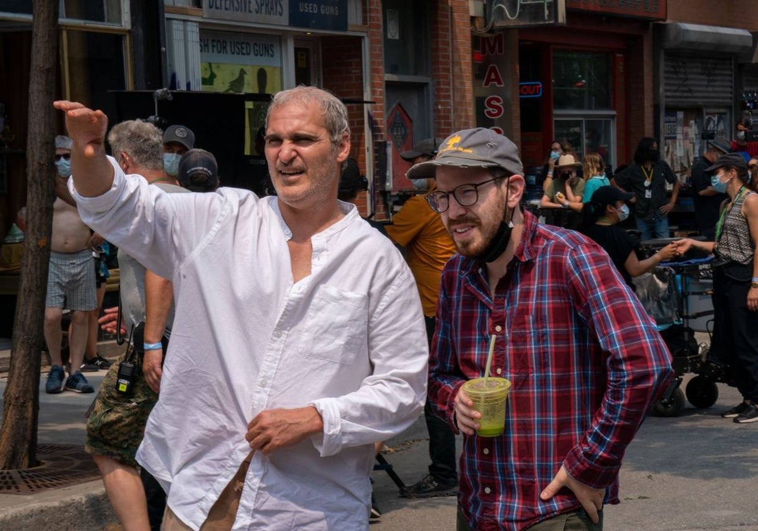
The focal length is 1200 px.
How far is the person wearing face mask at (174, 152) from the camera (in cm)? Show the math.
Edges: (176, 124), (176, 179)
Actual span ≈ 34.4 cm
Span in pixels = 179 − 124 = 55 px
Depth = focal length × actual span ÷ span in pixels = 1200 × 34.4 ÷ 55 = 750.5 cm
